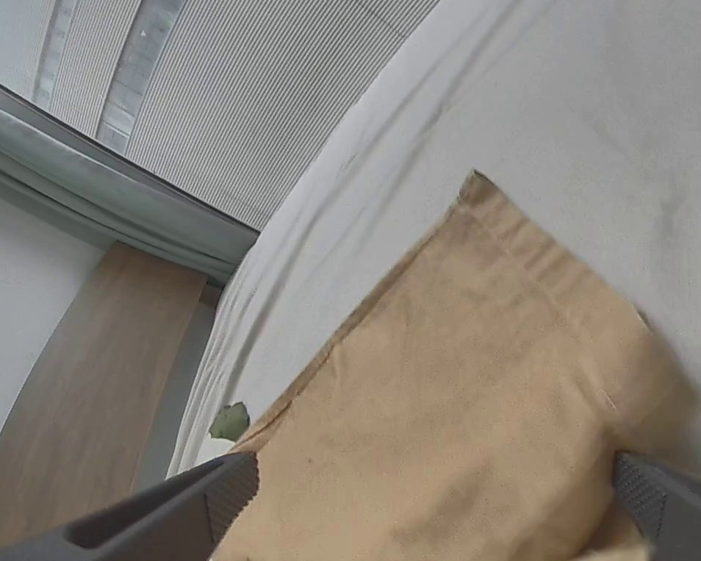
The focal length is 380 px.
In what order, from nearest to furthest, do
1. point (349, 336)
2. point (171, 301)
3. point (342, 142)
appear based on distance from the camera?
1. point (349, 336)
2. point (342, 142)
3. point (171, 301)

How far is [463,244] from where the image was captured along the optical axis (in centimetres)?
24.2

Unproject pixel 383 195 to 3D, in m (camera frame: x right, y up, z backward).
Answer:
(0.035, 0.094, -0.417)

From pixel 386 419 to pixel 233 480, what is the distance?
152mm

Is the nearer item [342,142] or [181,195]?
[342,142]

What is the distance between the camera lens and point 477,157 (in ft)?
0.91

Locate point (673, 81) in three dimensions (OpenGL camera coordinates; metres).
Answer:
(0.160, 0.104, -0.133)

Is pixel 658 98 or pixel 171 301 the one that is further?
pixel 171 301

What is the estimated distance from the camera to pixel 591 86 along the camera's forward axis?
7.49 inches

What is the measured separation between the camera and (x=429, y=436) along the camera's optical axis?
183 mm

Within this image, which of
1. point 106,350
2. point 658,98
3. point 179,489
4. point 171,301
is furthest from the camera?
point 171,301

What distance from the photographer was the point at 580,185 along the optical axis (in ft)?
0.56

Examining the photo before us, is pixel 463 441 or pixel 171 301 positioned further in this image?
pixel 171 301

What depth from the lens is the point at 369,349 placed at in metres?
0.29

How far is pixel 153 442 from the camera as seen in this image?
103.3cm

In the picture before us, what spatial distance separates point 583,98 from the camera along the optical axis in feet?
0.63

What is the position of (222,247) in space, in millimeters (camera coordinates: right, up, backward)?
(-479, 119, -1406)

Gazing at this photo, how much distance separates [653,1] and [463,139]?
0.19m

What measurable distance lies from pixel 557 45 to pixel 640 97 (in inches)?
5.11

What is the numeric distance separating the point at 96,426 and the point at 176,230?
2.294ft

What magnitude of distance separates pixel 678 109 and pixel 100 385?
4.427 ft

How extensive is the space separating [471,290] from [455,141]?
6.90 inches

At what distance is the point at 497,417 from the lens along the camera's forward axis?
144 mm
